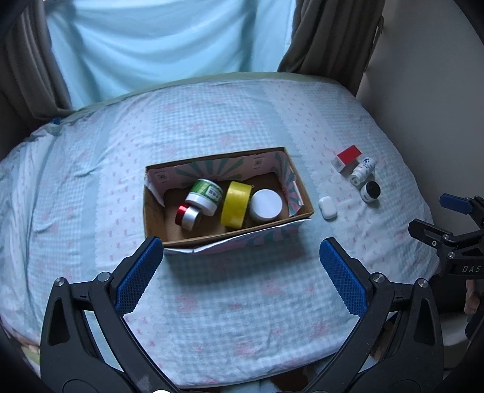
Which is the far one, the yellow tape roll or the cardboard box at column 264, row 168?
The cardboard box.

What is the longest measurement of the yellow tape roll? No need to be exact. Don't use digits.
Nine centimetres.

What width must the gripper clear to close on the yellow tape roll? No need to be exact. Don't use digits.
Four centimetres.

What depth does the camera see the white bottle at column 365, row 167 at? No need to be exact. Don't use digits.
Forty-six centimetres.

